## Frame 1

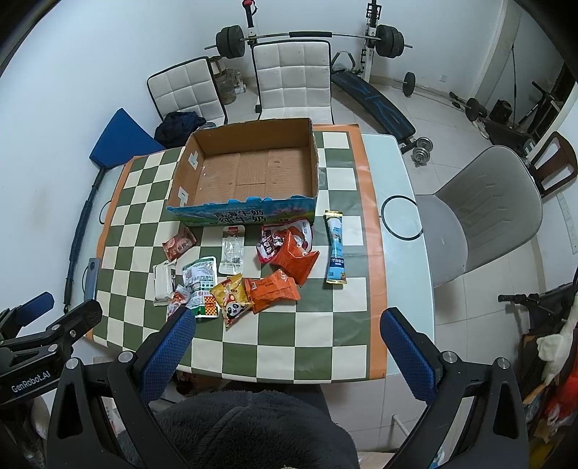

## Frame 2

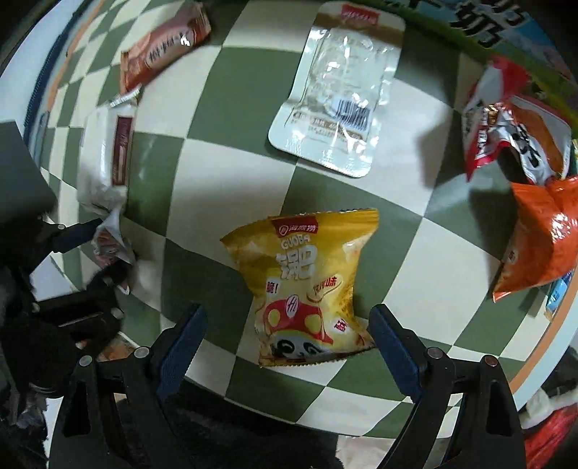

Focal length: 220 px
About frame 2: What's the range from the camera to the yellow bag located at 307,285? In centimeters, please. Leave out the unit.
10.4
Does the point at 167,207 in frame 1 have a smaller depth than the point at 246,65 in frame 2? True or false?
False.
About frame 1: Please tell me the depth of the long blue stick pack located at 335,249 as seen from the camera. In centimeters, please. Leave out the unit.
45.8
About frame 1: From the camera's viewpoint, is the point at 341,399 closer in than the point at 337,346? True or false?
False.
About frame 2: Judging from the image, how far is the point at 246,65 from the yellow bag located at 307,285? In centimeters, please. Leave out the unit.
13.1
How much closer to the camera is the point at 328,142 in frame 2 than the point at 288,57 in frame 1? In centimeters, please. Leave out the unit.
69.8
